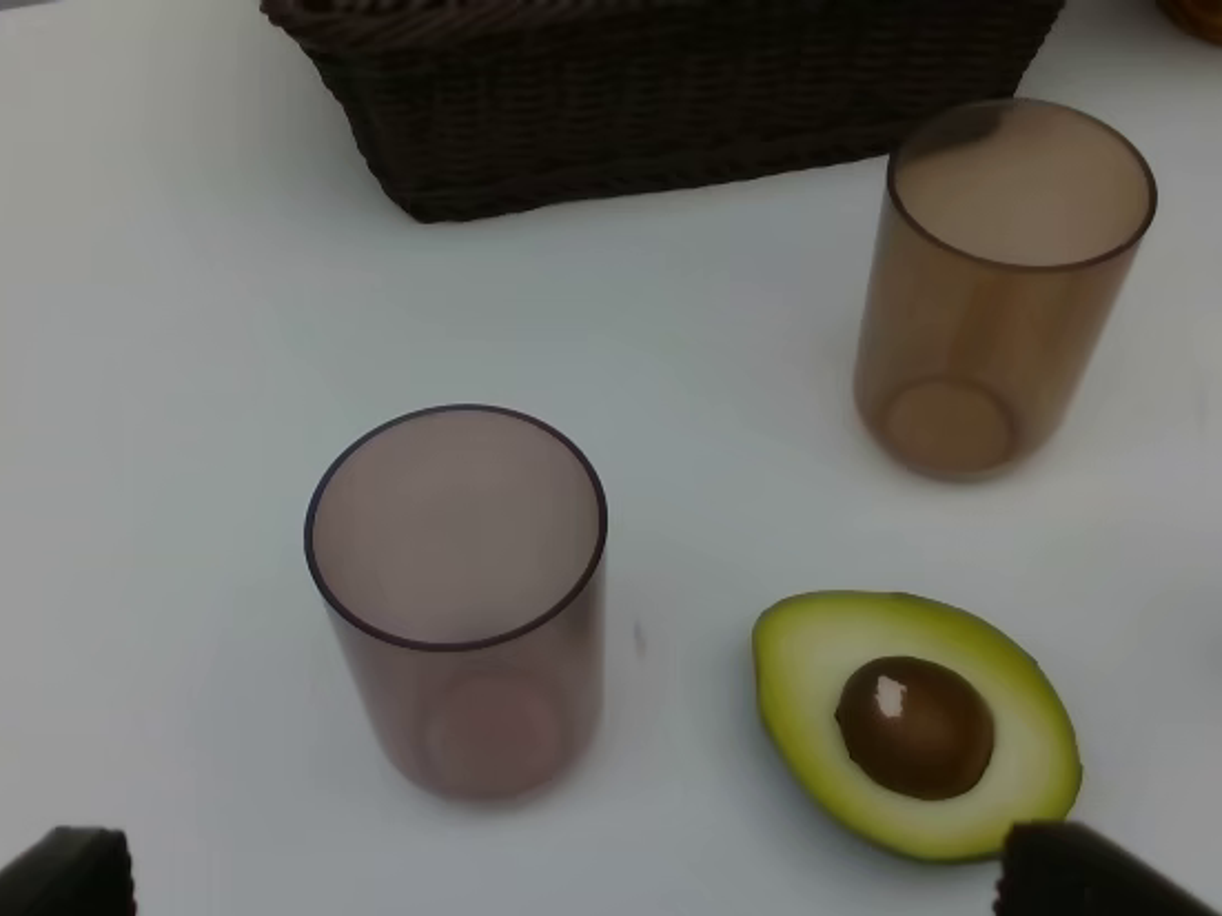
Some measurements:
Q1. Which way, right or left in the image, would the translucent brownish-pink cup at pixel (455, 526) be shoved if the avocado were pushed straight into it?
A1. Left

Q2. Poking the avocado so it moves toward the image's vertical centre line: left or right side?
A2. Right

